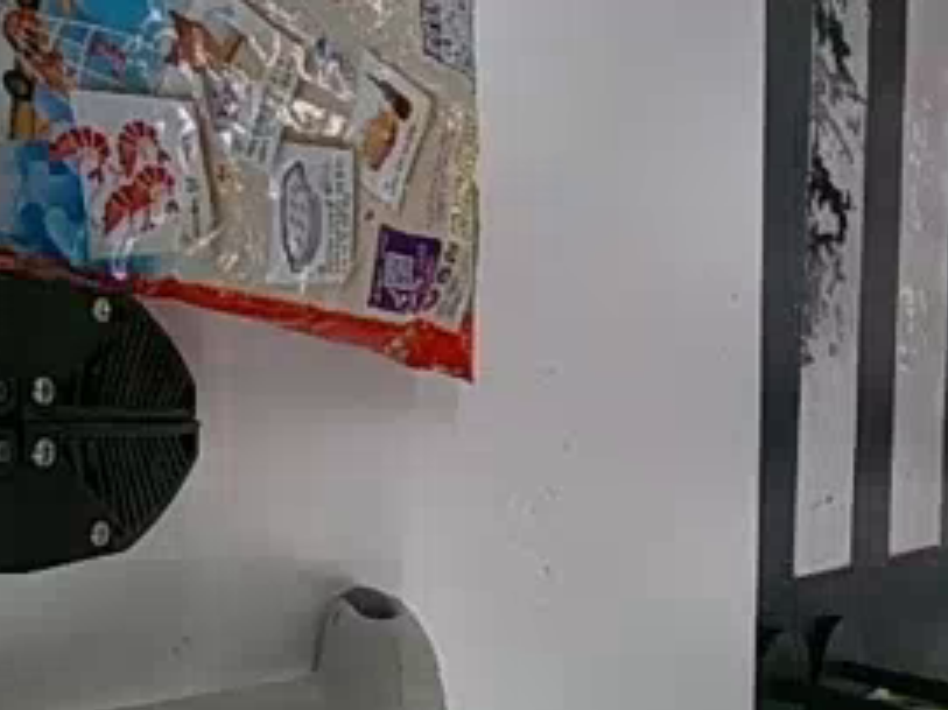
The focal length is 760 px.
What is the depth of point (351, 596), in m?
0.27
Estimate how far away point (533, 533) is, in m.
0.35
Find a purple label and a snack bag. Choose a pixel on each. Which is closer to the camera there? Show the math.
Purple label: pixel (407, 264), depth ≈ 25.0 cm
Snack bag: pixel (204, 152), depth ≈ 19.0 cm
Compare the depths: 19.0 < 25.0
Closer: snack bag
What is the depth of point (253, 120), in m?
0.20
